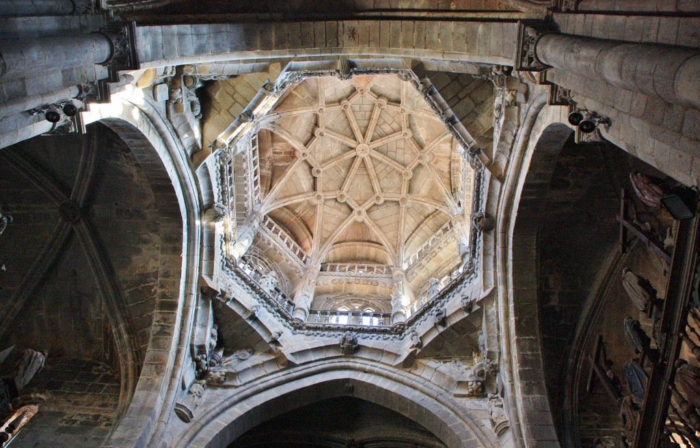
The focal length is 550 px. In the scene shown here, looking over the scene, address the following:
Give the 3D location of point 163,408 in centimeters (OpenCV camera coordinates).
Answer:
(-381, 376, 1113)

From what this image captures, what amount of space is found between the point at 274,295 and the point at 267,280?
0.78m

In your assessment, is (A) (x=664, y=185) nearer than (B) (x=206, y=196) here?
Yes

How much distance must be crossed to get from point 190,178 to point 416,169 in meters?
14.6

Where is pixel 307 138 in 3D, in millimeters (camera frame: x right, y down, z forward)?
(-1969, -3938, 25188)

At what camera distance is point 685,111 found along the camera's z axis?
5301 mm

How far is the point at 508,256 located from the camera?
12.1m

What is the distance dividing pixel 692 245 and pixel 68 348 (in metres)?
13.6

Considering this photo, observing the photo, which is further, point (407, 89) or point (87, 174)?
point (407, 89)

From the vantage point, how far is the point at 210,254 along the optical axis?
13.5 m

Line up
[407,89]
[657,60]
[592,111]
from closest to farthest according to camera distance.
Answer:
[657,60]
[592,111]
[407,89]

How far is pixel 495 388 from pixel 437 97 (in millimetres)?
6501

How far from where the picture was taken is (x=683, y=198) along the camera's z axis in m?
5.59

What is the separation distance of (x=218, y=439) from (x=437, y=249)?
11645mm

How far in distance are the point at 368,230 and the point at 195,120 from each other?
14.2 m

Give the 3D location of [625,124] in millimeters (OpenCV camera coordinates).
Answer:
(3184, -1155, 6324)

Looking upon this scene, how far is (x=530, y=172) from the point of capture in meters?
10.8

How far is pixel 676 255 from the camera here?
19.9 feet

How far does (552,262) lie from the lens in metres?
12.1

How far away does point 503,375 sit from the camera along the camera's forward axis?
11617 mm

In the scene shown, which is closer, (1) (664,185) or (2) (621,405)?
(1) (664,185)

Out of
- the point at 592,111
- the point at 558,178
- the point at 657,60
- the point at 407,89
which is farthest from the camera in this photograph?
the point at 407,89

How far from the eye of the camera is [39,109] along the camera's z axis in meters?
6.79
